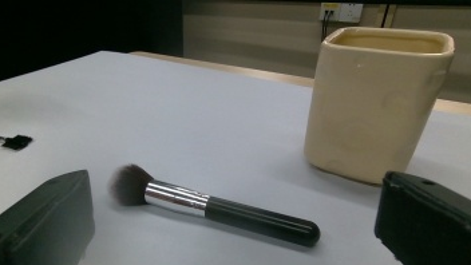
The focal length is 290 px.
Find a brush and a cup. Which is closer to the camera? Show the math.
Brush: pixel (137, 190), depth ≈ 22.6 cm
Cup: pixel (383, 66), depth ≈ 19.2 cm
Depths: 19.2 < 22.6
Answer: cup
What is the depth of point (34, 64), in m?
0.957
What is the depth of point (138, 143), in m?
0.316
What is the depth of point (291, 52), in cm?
148.5
